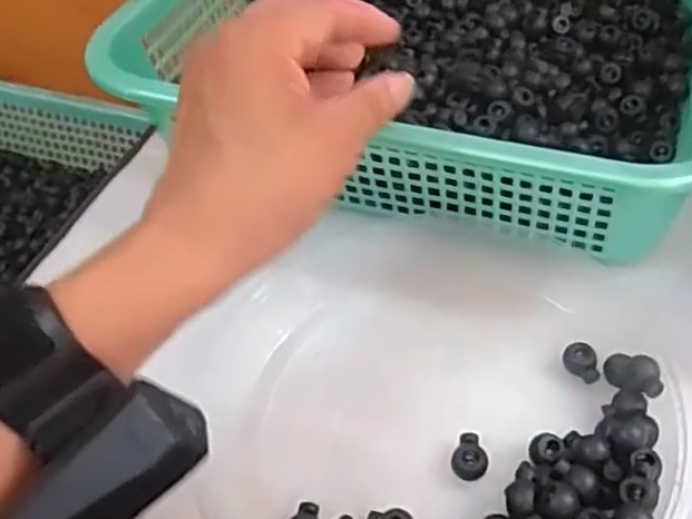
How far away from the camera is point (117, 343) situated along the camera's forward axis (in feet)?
0.916

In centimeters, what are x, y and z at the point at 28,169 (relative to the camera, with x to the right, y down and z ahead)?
(-33.5, -9.6, 84.5)

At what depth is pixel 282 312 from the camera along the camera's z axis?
1.478 ft

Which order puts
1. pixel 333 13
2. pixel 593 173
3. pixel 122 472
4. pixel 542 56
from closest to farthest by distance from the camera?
pixel 122 472, pixel 333 13, pixel 593 173, pixel 542 56

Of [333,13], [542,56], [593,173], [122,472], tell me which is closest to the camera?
[122,472]

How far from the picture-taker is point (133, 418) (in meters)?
0.262

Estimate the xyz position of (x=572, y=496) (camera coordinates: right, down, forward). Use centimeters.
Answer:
(10.1, 10.5, 33.5)

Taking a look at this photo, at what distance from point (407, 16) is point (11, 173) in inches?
19.17

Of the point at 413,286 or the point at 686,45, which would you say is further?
the point at 686,45

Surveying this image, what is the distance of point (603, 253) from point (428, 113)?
14.0cm

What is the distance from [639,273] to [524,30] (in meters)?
0.211

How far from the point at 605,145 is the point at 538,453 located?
213 mm

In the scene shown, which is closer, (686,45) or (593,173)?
(593,173)

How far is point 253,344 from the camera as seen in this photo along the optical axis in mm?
437

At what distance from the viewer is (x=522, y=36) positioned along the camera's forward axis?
54.5 centimetres

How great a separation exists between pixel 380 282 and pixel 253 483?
0.145 metres

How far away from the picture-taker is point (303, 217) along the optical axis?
30.5cm

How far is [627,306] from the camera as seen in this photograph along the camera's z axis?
16.97 inches

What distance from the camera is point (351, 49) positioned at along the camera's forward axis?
1.212 ft

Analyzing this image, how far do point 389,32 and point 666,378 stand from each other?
0.701ft

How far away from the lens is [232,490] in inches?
14.78

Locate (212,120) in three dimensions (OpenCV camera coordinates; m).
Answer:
(-0.048, -0.051, 0.284)

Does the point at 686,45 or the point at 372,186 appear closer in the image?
the point at 372,186
